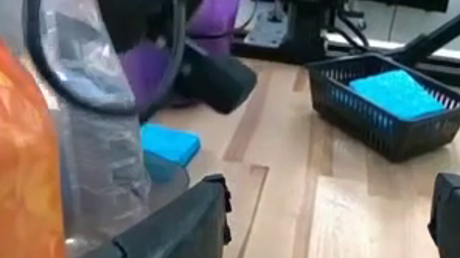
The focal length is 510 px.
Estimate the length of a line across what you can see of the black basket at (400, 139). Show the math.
Real size ≈ 17.2 cm
Opposite edges: (308, 65), (451, 140)
Size in the image = √((451 - 308)² + (140 - 65)²) = 161 px
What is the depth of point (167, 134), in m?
0.45
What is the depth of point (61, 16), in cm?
24.0
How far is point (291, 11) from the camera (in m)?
0.68
